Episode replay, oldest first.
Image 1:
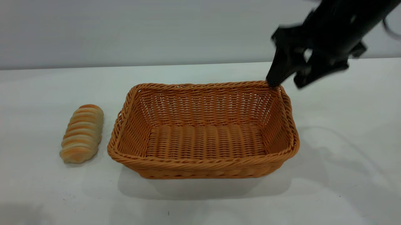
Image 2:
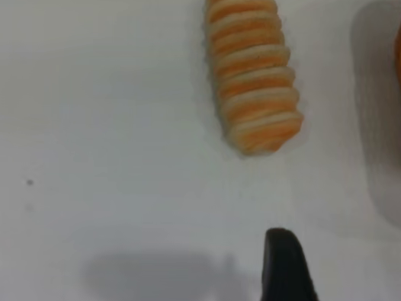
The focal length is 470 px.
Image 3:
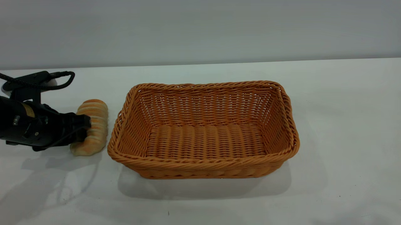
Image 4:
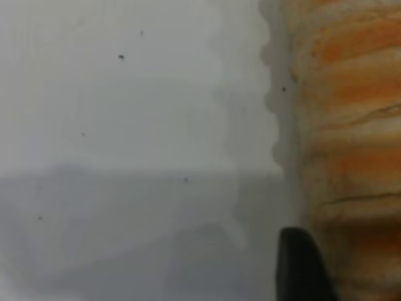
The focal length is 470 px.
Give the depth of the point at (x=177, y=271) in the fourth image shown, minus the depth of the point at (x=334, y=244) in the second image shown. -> -0.233 metres
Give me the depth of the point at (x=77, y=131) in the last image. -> about 0.134 metres
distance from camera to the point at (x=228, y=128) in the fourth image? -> about 0.145 metres
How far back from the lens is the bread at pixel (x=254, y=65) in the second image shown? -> about 0.360 metres
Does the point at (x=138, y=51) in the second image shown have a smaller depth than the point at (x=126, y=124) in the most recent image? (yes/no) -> no
